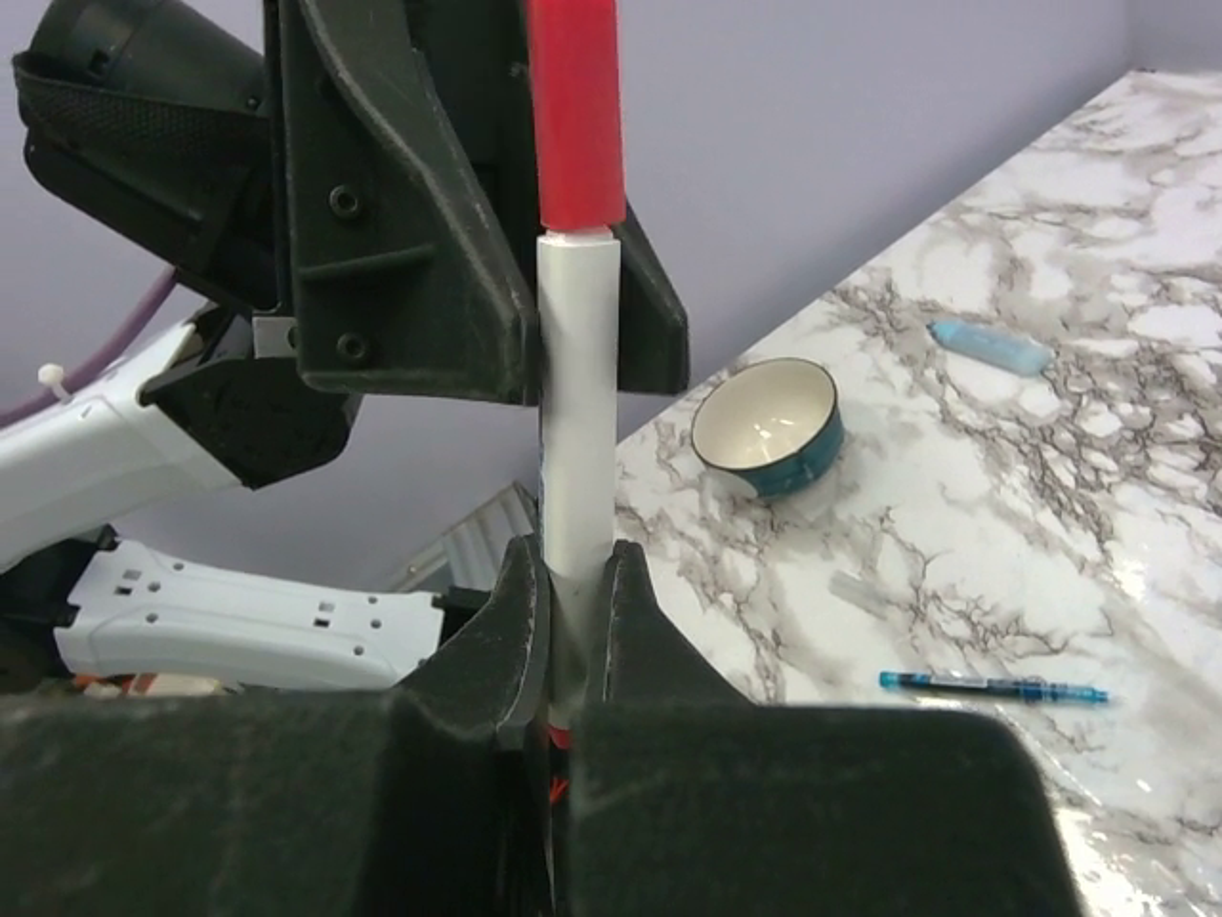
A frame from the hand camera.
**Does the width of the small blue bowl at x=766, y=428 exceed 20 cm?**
no

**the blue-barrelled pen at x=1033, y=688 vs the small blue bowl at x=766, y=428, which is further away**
the small blue bowl

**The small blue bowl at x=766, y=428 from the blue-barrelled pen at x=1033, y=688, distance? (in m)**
0.264 m

